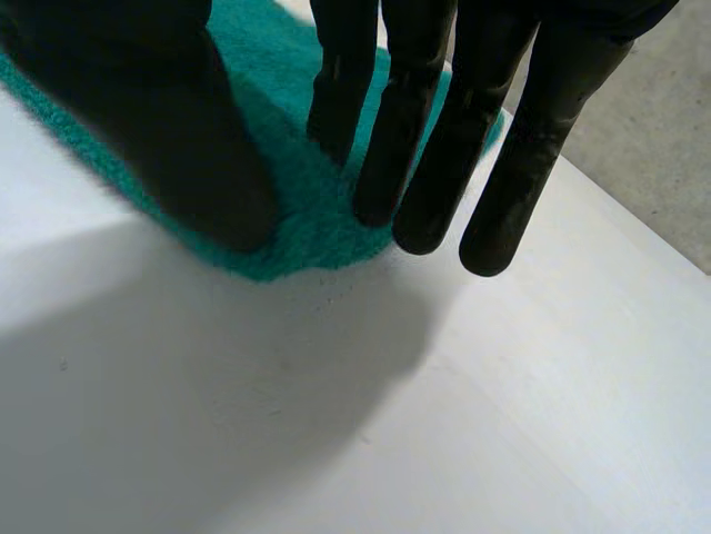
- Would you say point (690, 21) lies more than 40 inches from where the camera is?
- No
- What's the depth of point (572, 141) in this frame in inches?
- Relative to the camera, point (572, 141) sits at a depth of 23.5 inches.
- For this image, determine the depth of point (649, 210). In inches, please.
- Relative to the camera, point (649, 210) sits at a depth of 22.6 inches.
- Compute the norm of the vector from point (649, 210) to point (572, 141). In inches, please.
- The vector from point (649, 210) to point (572, 141) has a length of 5.3 inches.
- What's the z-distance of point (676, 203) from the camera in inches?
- From the lens, point (676, 203) is about 21.9 inches away.
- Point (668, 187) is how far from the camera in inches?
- The camera sees point (668, 187) at a depth of 21.9 inches.
